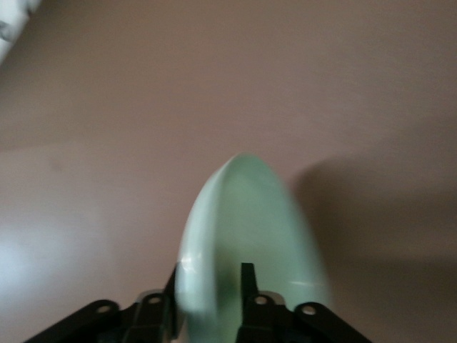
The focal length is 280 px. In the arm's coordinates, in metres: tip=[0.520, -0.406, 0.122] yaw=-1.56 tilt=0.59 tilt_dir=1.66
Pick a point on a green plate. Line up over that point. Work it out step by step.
Green plate: pixel (246, 236)
Spot straight below the gripper: (246, 255)
Gap right in the picture ≈ -0.002 m
Gap up in the picture ≈ 0.012 m
Picture right, in the arm's axes = (cos(yaw), sin(yaw)) = (cos(-1.56), sin(-1.56)) = (0.011, -1.000)
Picture up, in the arm's axes = (-sin(yaw), cos(yaw)) = (1.000, 0.011)
Move = gap right × picture right + gap up × picture up = -0.002 × (0.011, -1.000) + 0.012 × (1.000, 0.011) = (0.012, 0.002) m
Target = tip + move = (0.520, -0.406) + (0.012, 0.002) = (0.532, -0.404) m
Length of the move = √(0.012² + 0.002²) = 0.012 m
Lined up already (within 0.02 m)? 0.012 < 0.02, so yes
